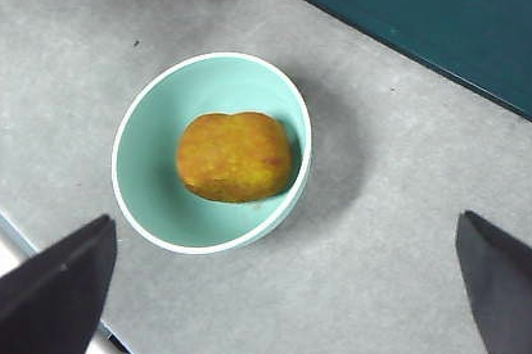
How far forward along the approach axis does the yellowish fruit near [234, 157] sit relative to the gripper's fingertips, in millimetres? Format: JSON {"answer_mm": 194}
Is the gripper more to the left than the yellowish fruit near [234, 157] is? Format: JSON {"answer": false}
